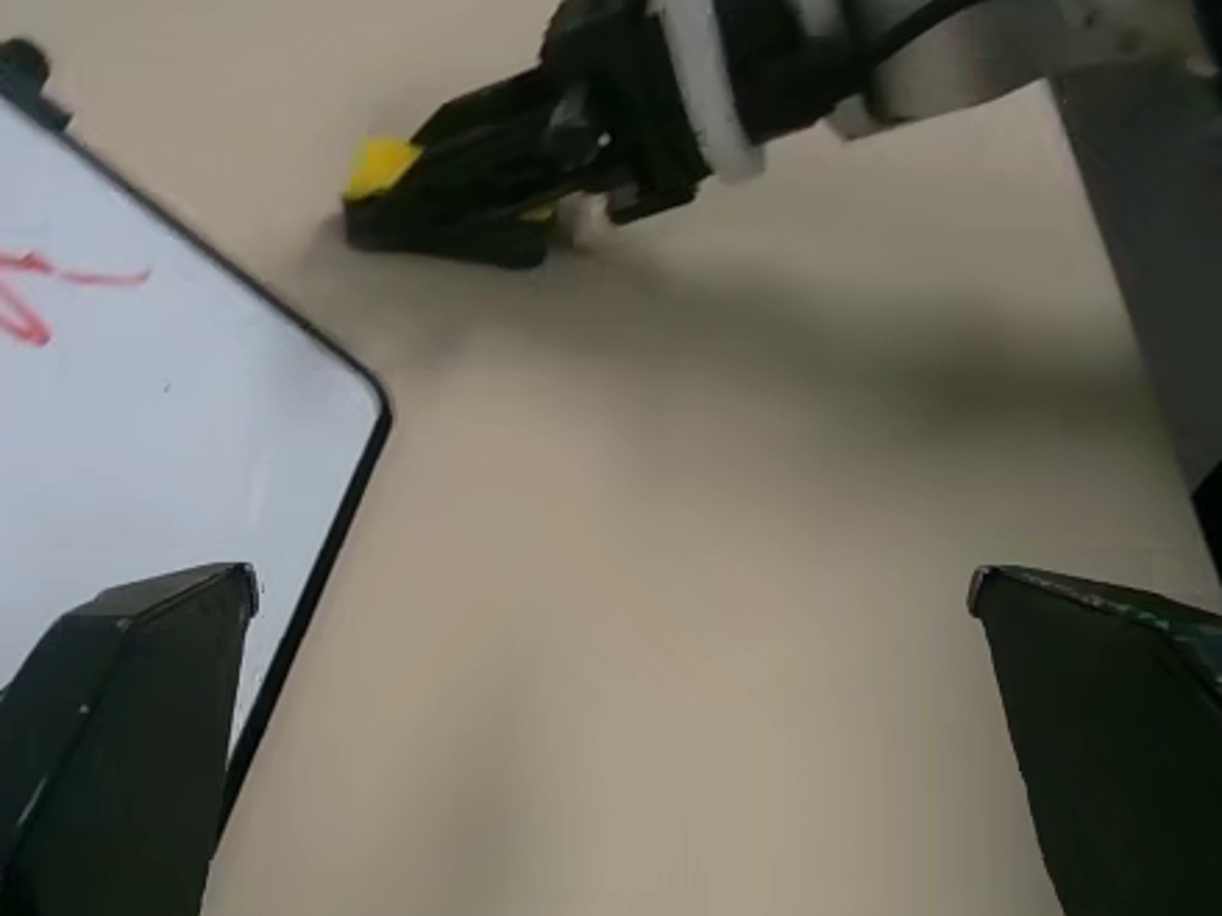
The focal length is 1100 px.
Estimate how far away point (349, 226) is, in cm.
36.7
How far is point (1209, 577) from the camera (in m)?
0.302
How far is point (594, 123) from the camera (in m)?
0.320
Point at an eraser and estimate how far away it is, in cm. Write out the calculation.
Location: (377, 168)
Edges: (345, 198), (404, 139)
Span in the image = √((404 - 345)² + (198 - 139)²) = 83 px
Physical span ≈ 2.9 cm
Distance = focal length · physical span / span in the image = 1100 · 2.9 / 83 = 38.4 cm
